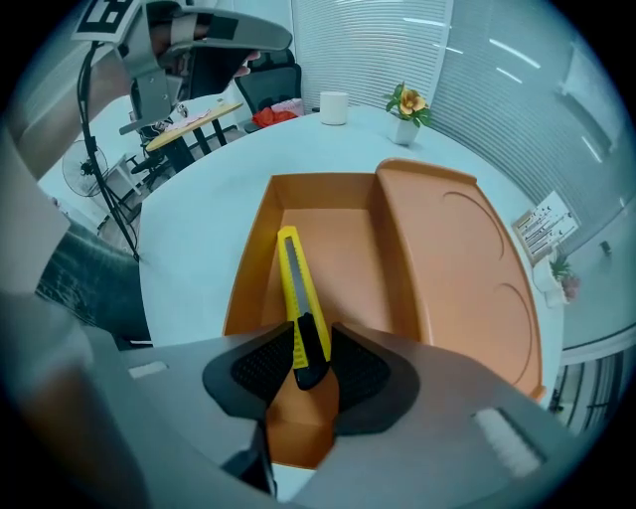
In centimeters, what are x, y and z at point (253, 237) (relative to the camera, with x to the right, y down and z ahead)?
(-5.3, -1.2, 12.2)

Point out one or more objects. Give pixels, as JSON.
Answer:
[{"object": "utility knife", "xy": [298, 287]}]

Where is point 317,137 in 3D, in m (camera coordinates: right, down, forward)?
(0.003, -0.283, 0.324)

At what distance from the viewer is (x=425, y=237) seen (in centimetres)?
9.7

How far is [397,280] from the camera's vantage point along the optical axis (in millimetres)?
109

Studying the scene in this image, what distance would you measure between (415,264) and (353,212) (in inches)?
4.47

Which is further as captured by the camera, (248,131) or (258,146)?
(248,131)

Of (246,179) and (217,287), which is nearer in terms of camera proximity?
(217,287)

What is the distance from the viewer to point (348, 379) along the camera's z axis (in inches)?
3.04

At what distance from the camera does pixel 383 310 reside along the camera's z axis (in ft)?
0.420

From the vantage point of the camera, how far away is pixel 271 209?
0.507 feet

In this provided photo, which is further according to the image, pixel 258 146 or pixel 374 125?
pixel 374 125

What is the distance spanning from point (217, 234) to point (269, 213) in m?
0.097

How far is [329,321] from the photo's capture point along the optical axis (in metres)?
0.128

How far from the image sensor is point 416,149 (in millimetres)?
302

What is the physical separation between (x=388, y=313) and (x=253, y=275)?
0.125m

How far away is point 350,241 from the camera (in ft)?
0.542

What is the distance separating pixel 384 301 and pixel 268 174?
265 mm
